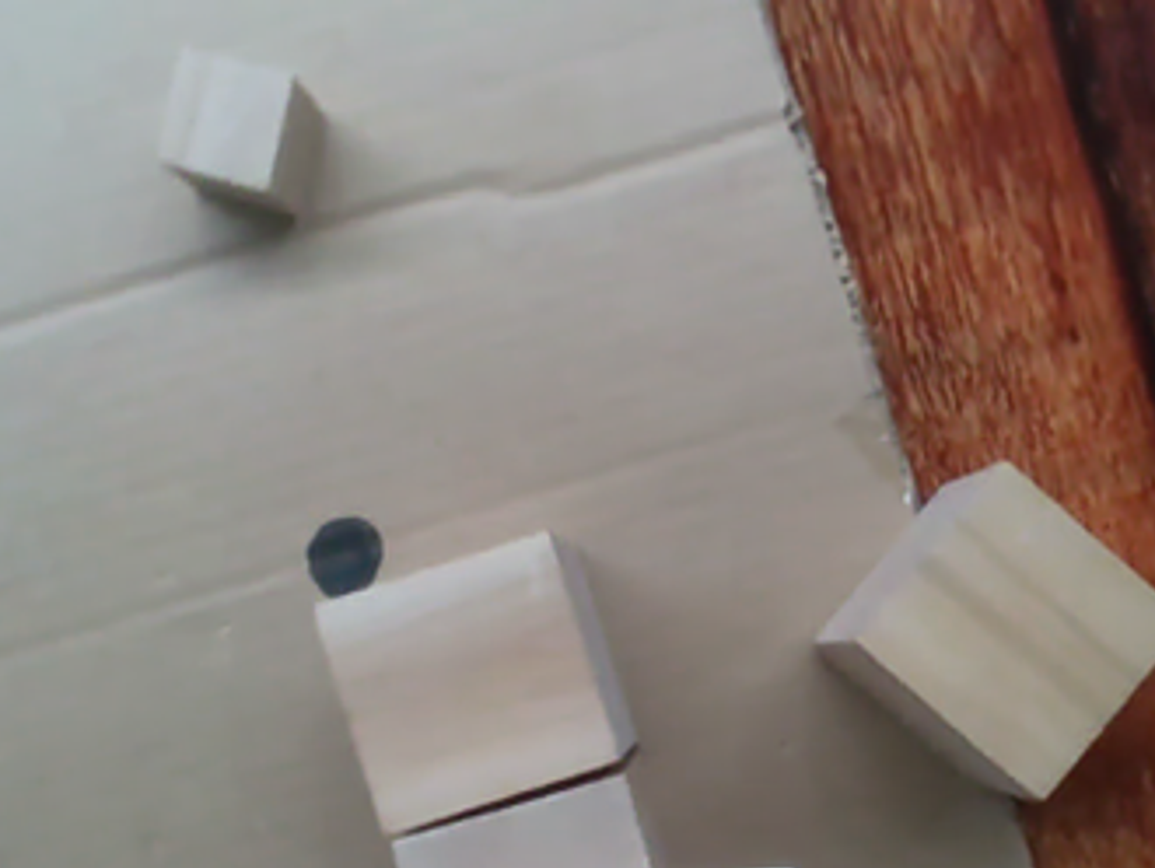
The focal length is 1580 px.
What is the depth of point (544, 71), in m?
0.437
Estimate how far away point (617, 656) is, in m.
0.439
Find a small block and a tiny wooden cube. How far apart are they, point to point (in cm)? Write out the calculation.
Small block: at (470, 666), depth ≈ 37.9 cm
Tiny wooden cube: at (239, 145), depth ≈ 40.7 cm
Offset across the image ≈ 14.7 cm
Depth offset = 40.7 - 37.9 = 2.8 cm
Distance = √(offset across the image² + depth offset²) = √(14.7² + 2.8²) = 15.0 cm
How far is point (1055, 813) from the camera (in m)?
0.444
